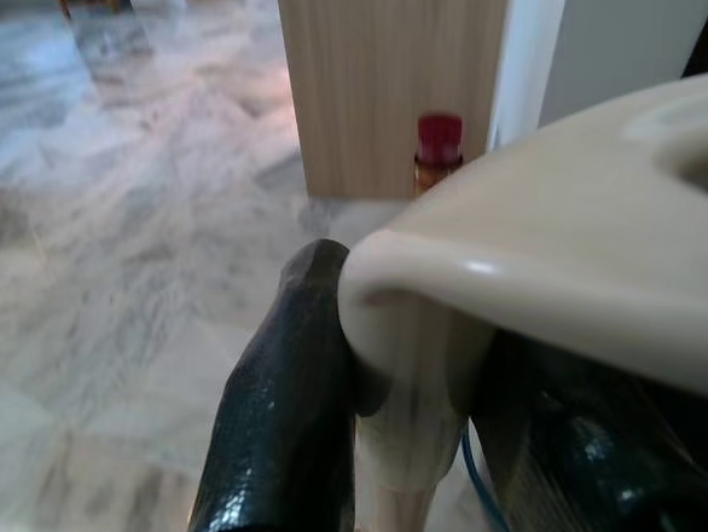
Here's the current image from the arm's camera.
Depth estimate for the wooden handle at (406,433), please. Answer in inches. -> About 3.3 in.
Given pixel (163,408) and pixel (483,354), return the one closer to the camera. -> Pixel (483,354).
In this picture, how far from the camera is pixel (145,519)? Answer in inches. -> About 31.0 in.
